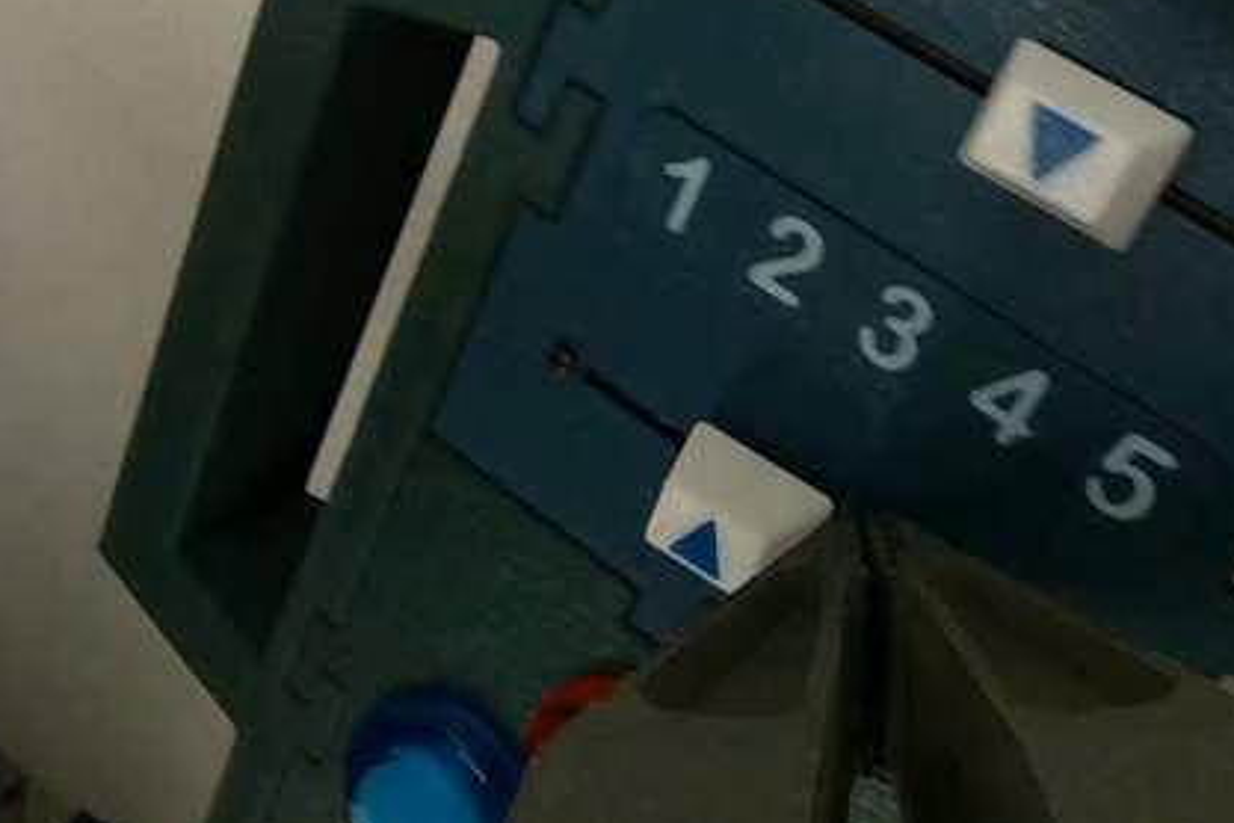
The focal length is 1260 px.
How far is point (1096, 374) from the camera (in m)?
0.136
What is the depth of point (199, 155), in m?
0.297
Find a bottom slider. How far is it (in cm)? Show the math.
Position in the image: (741, 510)
Edges: (696, 579), (768, 461)
Apparent size = √((768 - 696)² + (579 - 461)²) = 138 px
Real size ≈ 1.6 cm
Depth = focal length · real size / apparent size = 1260 · 1.6 / 138 = 14.6 cm
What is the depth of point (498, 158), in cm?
15.9
